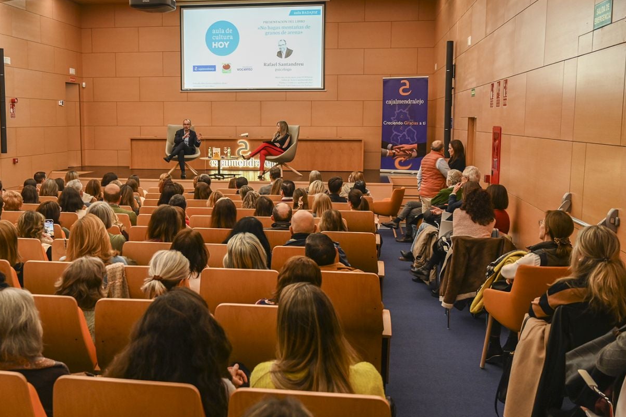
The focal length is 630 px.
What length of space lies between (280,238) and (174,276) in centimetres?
211

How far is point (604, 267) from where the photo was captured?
333 centimetres

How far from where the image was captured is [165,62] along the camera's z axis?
1580 centimetres

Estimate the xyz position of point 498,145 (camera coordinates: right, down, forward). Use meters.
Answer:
(2.34, -0.80, 8.18)

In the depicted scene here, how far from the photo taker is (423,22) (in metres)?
15.2

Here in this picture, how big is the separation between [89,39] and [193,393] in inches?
629

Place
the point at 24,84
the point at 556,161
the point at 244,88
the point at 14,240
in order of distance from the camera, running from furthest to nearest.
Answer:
1. the point at 244,88
2. the point at 24,84
3. the point at 556,161
4. the point at 14,240

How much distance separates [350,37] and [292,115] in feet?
7.71

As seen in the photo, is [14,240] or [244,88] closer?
[14,240]

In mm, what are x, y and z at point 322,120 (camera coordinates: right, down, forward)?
(207, -2210, 15701)

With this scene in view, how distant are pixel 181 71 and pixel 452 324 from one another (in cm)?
1185

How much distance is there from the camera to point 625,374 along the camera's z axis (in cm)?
268

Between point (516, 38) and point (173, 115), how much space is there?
1055cm

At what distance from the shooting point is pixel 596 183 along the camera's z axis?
16.0 feet

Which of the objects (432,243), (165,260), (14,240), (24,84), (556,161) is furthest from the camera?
(24,84)

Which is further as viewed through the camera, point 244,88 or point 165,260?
point 244,88

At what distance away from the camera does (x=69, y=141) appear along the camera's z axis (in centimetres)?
1559

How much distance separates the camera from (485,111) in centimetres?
903

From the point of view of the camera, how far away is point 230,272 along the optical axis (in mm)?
3602

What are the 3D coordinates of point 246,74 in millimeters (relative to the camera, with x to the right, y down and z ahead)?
(-1667, -3347, 15522)

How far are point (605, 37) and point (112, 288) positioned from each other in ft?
12.7

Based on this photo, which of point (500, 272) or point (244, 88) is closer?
point (500, 272)

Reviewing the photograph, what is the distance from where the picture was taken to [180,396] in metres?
1.90
